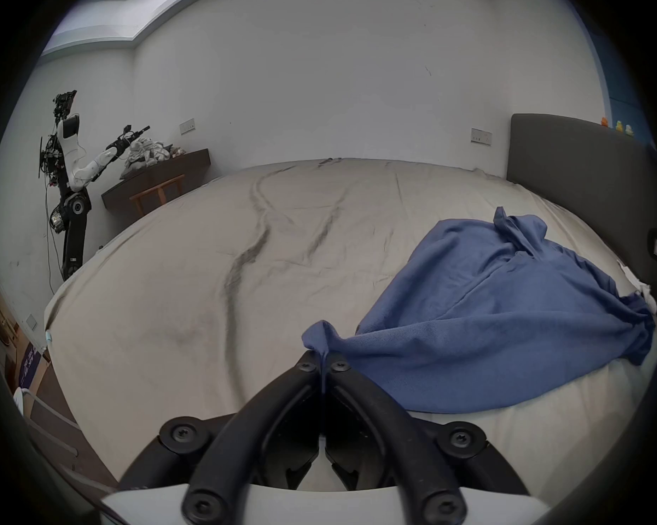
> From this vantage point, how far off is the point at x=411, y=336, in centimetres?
About 13.3 centimetres.
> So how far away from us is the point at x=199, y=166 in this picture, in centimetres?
About 119.8 centimetres.
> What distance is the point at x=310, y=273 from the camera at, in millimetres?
About 246 millimetres.
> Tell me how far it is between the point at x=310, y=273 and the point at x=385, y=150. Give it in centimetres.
About 120.6 centimetres.
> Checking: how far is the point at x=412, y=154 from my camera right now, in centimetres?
About 111.0 centimetres.
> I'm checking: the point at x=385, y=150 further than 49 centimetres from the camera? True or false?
True.
